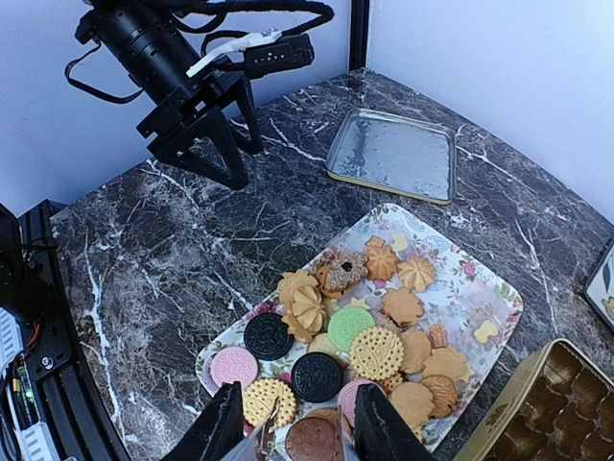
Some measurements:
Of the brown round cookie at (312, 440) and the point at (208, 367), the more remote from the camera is the point at (208, 367).
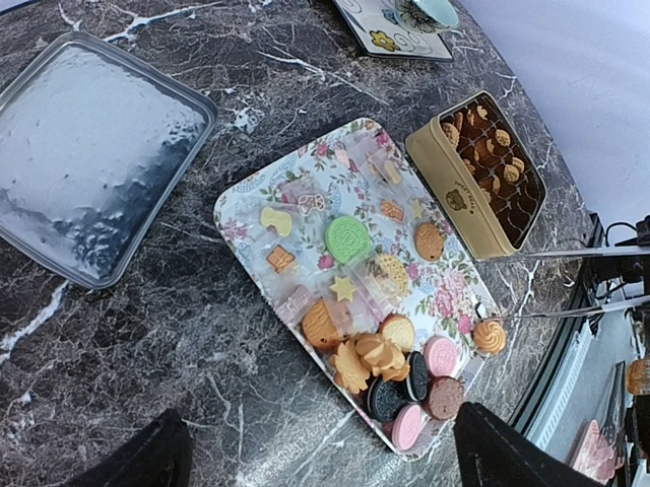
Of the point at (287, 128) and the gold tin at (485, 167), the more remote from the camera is the gold tin at (485, 167).
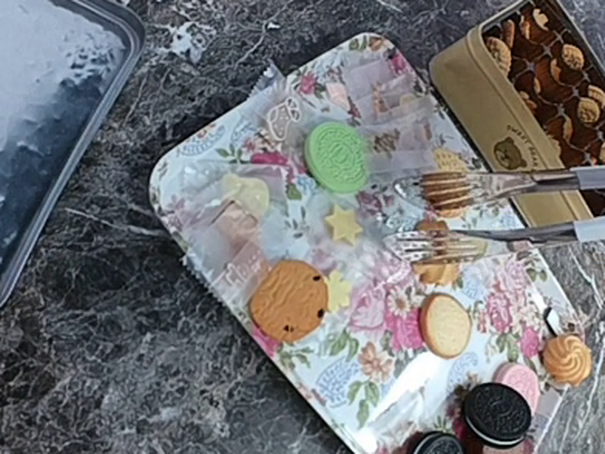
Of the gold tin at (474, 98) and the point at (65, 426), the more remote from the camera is the gold tin at (474, 98).
